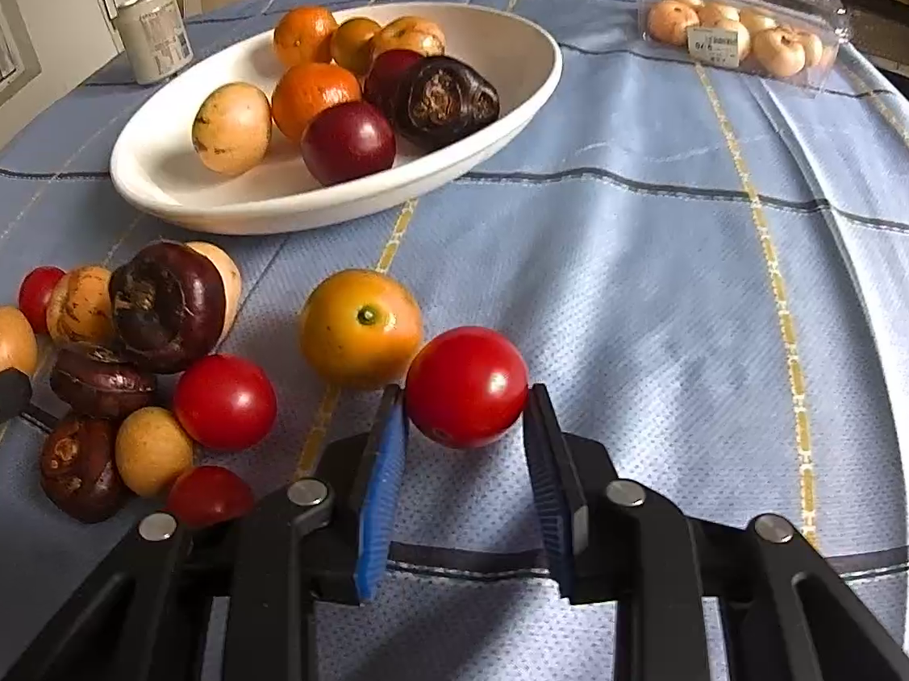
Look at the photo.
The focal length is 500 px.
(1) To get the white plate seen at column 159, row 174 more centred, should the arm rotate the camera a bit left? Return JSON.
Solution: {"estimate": "yes"}
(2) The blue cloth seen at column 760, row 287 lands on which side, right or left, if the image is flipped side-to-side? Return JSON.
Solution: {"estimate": "left"}
